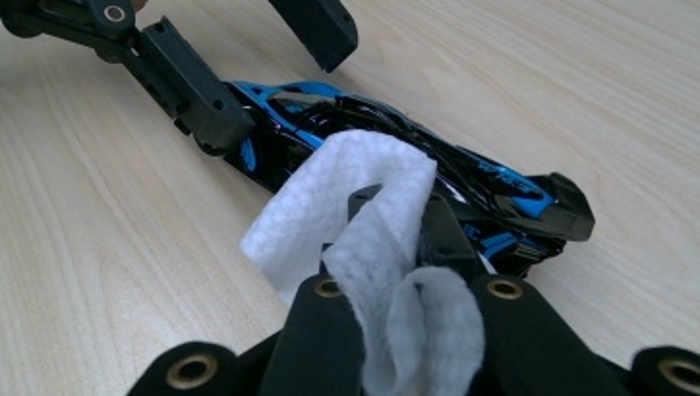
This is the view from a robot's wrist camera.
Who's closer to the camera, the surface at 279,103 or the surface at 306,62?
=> surface at 279,103
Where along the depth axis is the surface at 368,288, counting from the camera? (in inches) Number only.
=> 3.0
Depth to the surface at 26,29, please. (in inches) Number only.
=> 4.7
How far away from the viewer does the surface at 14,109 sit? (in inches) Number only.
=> 9.2
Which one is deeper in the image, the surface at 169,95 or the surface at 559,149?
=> surface at 559,149
